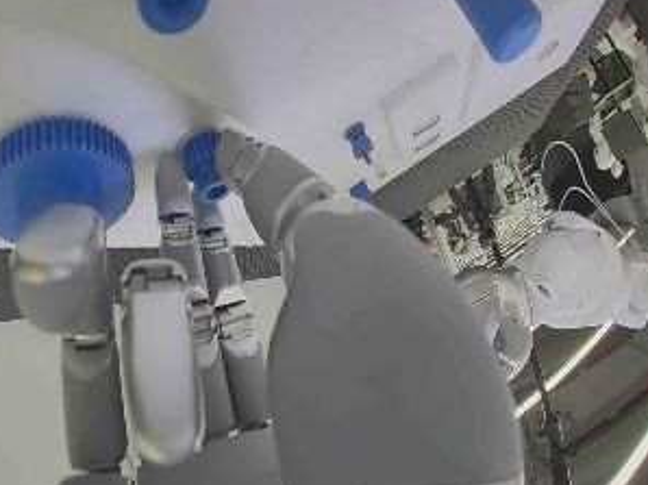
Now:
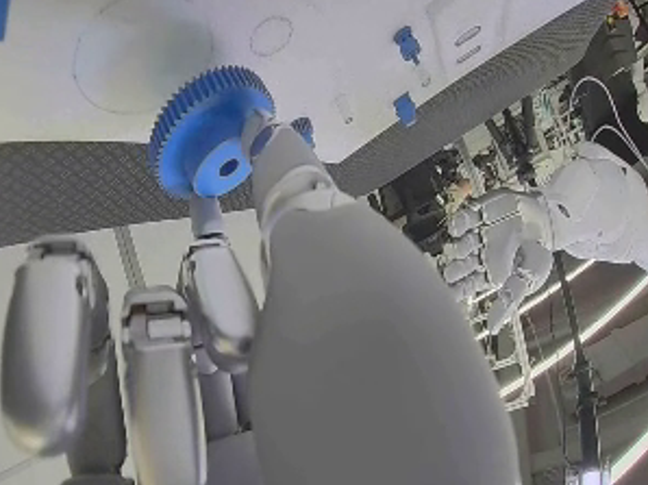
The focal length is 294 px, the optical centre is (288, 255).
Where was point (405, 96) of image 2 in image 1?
[361, 184]
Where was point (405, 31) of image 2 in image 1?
[357, 128]
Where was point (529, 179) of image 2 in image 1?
[492, 244]
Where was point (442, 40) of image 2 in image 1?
[399, 133]
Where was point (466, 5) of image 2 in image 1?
[423, 98]
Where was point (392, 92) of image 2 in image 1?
[345, 183]
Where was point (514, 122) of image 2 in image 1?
[475, 185]
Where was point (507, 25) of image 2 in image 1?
[469, 110]
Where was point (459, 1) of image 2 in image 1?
[416, 95]
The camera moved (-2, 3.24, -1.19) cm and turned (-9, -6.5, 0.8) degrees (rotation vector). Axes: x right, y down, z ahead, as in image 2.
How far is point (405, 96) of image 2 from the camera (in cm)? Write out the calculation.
In image 1: (361, 184)
Lens distortion: too large to triangulate
Depth ≈ 27.1 cm
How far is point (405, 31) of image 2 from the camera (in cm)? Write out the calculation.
In image 1: (357, 128)
Lens distortion: too large to triangulate
Depth ≈ 17.2 cm
